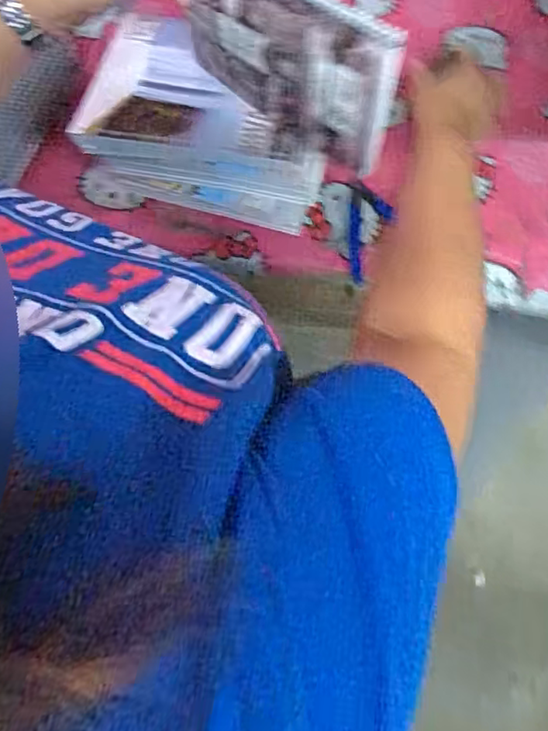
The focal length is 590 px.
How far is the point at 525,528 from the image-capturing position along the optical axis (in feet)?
4.02

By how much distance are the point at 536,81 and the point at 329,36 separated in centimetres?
38.3

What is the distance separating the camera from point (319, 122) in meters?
0.43

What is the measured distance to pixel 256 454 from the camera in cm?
24.8

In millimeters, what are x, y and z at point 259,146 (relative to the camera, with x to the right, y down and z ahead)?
(-12, -193, 479)

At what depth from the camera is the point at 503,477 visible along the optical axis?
4.086 feet

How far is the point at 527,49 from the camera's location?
60.5 centimetres

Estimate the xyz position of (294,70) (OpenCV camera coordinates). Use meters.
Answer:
(0.016, -0.226, 0.403)

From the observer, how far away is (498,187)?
589 millimetres

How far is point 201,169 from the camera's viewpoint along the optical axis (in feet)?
1.70

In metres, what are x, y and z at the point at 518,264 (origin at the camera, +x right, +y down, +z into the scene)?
(0.249, -0.107, 0.573)

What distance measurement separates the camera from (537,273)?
56.8 centimetres

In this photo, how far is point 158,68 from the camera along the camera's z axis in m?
0.51
